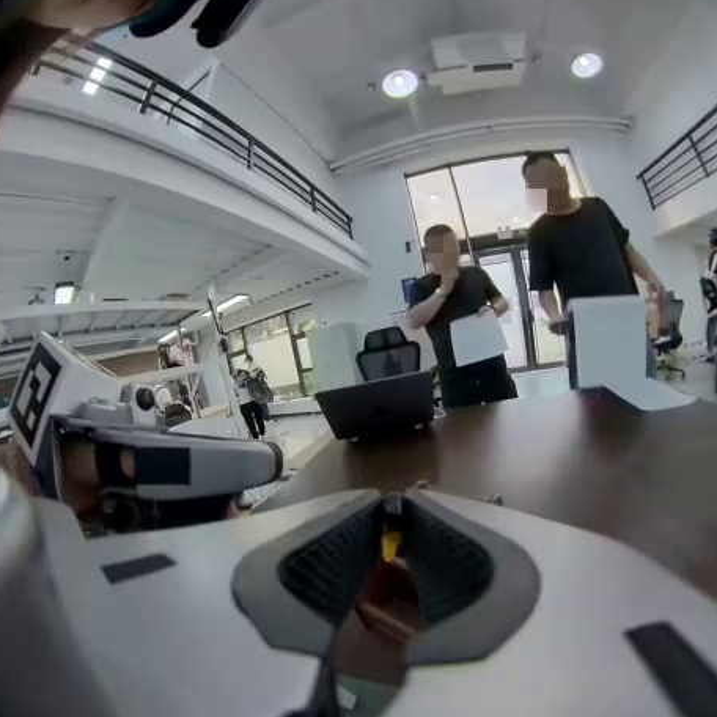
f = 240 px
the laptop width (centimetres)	28
